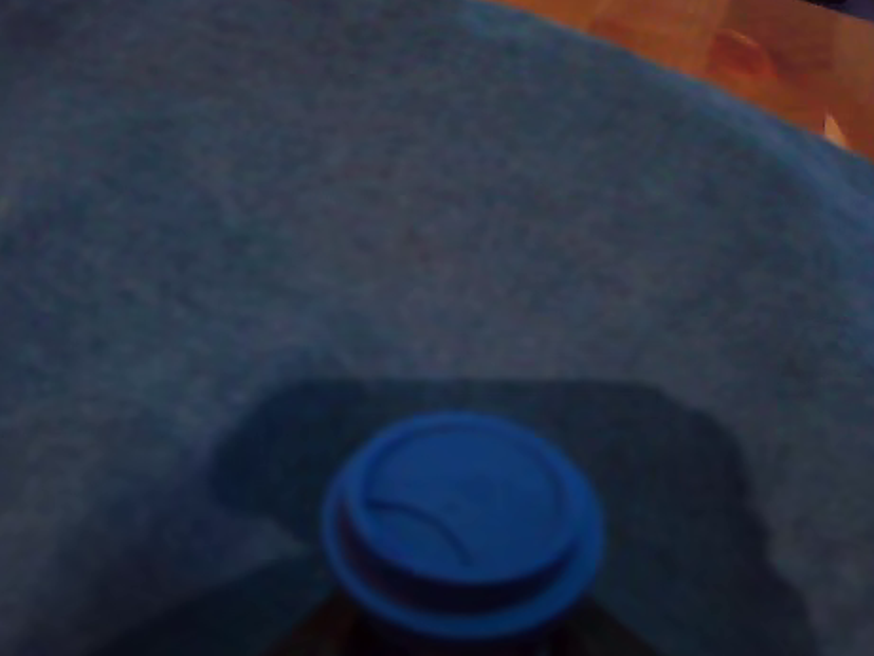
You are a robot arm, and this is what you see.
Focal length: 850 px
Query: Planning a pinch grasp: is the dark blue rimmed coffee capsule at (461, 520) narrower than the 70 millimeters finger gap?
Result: yes
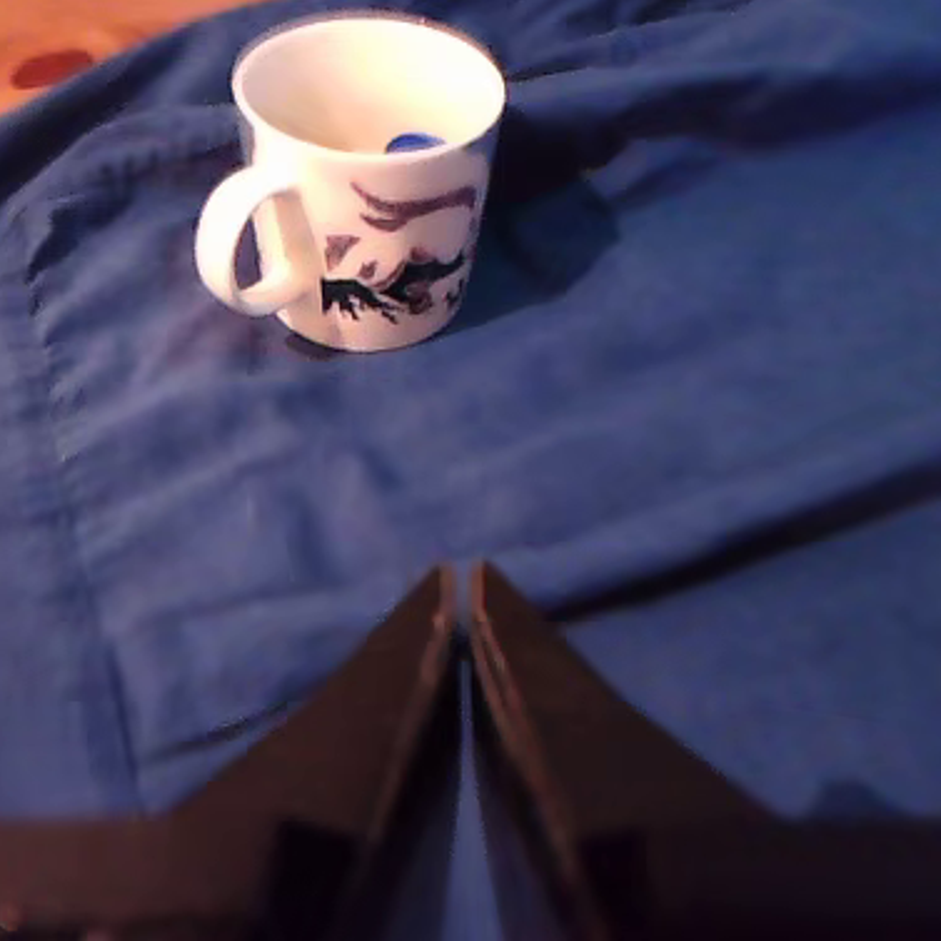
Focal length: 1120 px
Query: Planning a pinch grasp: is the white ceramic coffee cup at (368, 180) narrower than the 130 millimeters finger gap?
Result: yes
